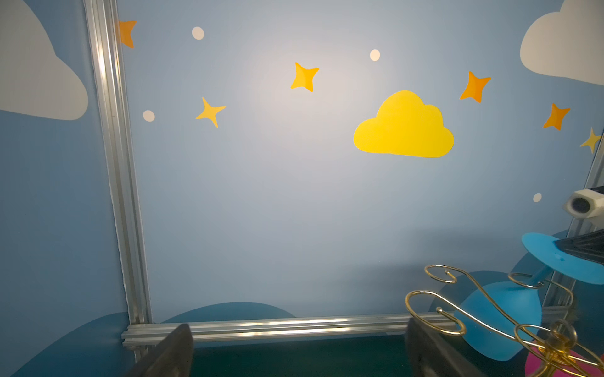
1. 82 cm — is point [399, 128] closer than that to the camera?
A: No
B: Yes
B
2. What margin of depth does point [235, 270] have over point [207, 140]?
A: 23 cm
B: 8 cm
C: 11 cm
D: 16 cm
B
3. What's the z-distance of point [116, 306] from the camera?
A: 46 cm
B: 21 cm
A
4. What's the depth to point [489, 123]?
A: 51 cm
B: 32 cm
A
5. What's the spatial distance between point [207, 140] and point [399, 128]?
A: 140 cm
B: 42 cm
C: 77 cm
B
6. the camera and point [440, 192] more than 80 cm apart?
A: Yes
B: No
B
